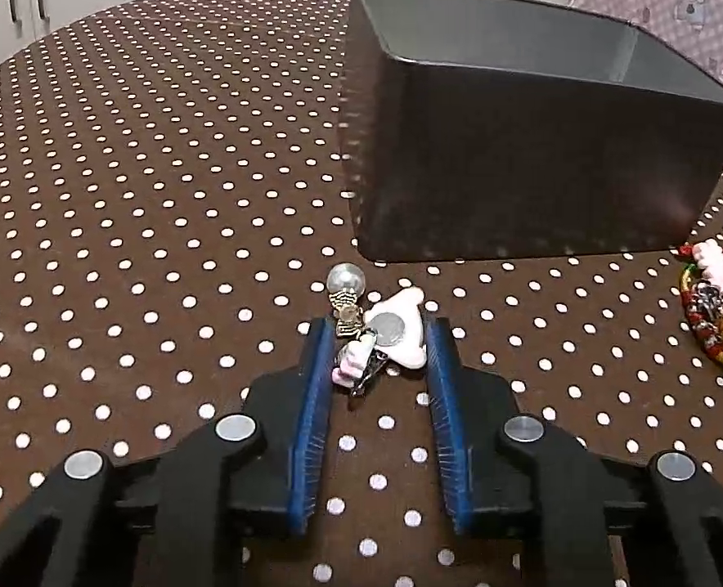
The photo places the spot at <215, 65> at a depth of 25cm.
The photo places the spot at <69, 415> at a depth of 11cm.
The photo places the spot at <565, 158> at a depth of 14cm.
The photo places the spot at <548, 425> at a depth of 8cm.
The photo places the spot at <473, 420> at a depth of 9cm.
